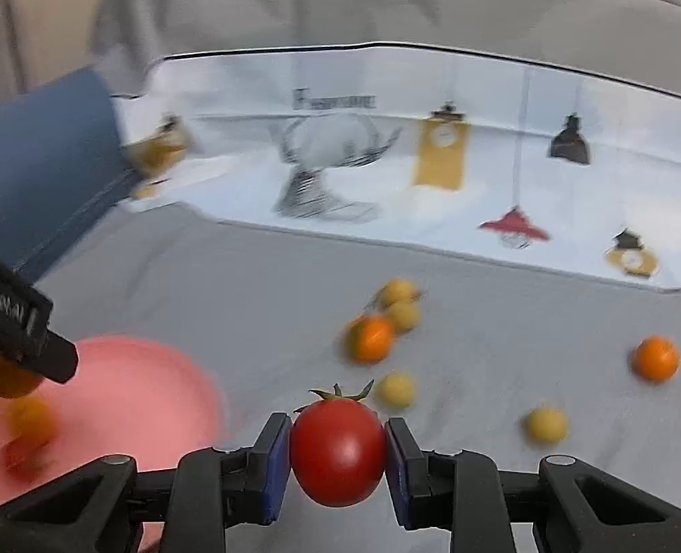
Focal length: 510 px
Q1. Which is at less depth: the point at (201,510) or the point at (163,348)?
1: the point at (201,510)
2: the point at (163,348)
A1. 1

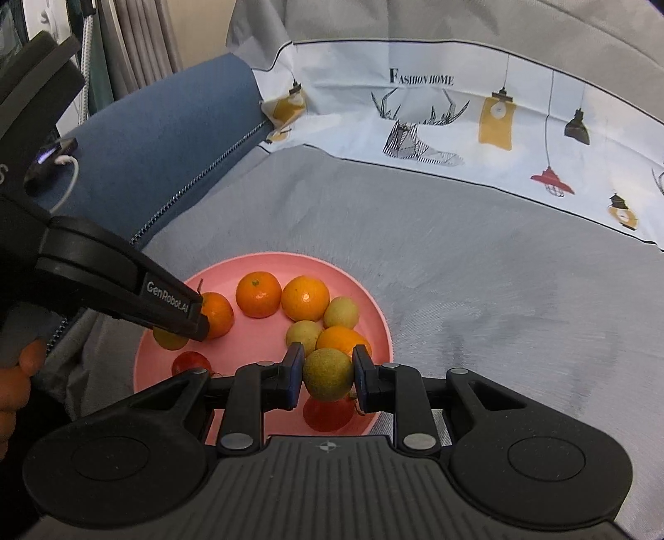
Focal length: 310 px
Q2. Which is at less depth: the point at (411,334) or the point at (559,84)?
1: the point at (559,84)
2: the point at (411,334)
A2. 2

